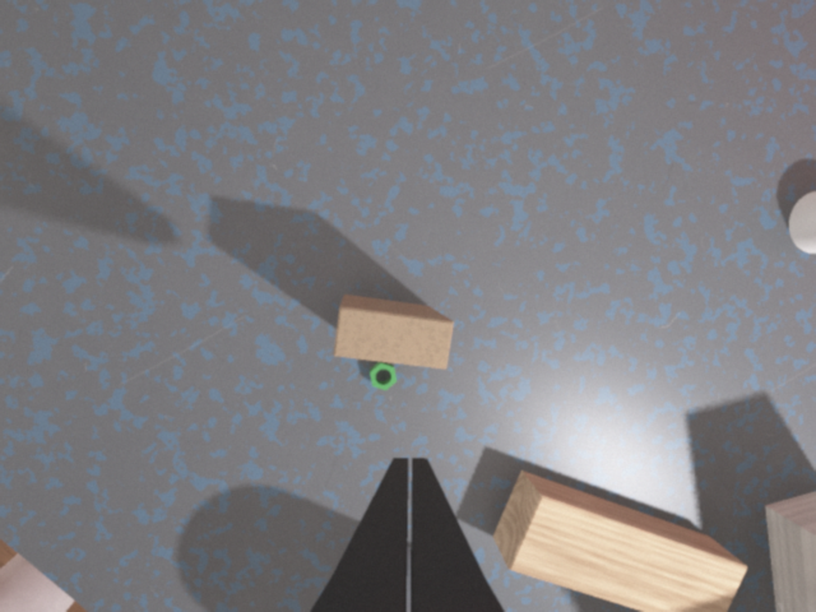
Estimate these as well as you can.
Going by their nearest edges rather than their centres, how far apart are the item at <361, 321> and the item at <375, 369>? 0.5 inches
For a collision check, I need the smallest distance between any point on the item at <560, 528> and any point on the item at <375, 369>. 3.6 inches
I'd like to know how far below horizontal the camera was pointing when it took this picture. 81 degrees
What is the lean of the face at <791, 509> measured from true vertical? 0 degrees
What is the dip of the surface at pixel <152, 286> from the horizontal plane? 0 degrees
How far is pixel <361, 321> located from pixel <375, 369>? 2.5 inches
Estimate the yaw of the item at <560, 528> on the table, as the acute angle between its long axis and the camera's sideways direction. 22 degrees
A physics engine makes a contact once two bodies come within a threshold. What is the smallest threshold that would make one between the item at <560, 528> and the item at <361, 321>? 3.7 inches
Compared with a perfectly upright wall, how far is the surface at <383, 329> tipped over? 90 degrees
